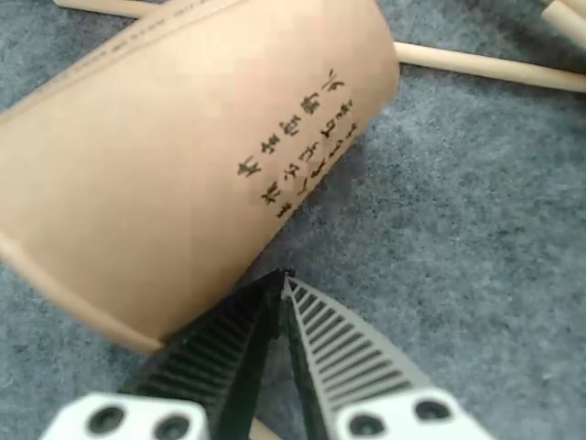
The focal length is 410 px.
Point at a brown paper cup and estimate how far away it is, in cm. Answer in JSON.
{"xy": [156, 165], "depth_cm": 7.8}
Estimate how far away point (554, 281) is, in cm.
12.4
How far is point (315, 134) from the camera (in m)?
0.093
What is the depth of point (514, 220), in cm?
12.8
